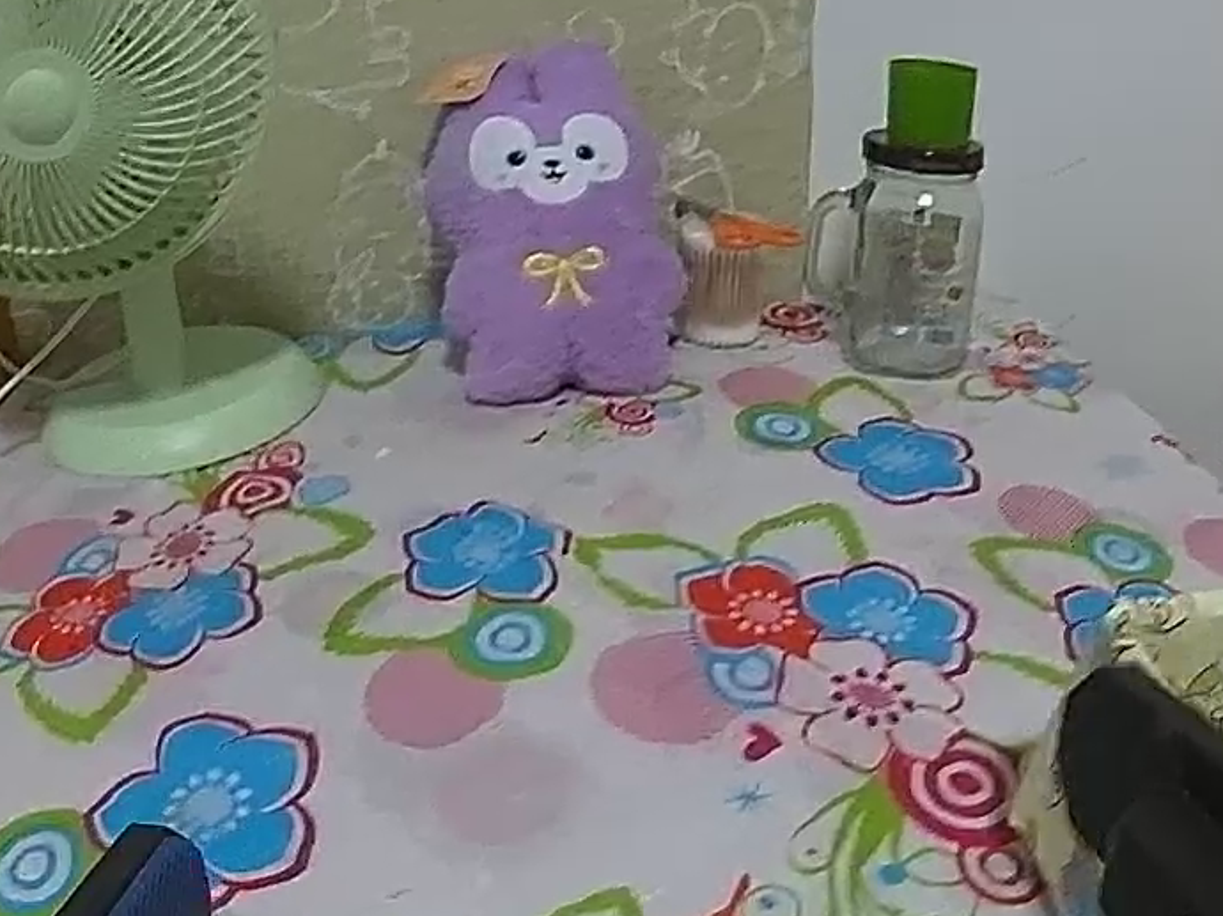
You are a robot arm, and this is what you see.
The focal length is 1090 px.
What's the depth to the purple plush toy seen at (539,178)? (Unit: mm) About 594 mm.
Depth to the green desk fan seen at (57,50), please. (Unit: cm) About 39.0 cm.
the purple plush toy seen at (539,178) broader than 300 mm No.
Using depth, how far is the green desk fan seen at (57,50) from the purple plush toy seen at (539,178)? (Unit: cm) About 28.2 cm.
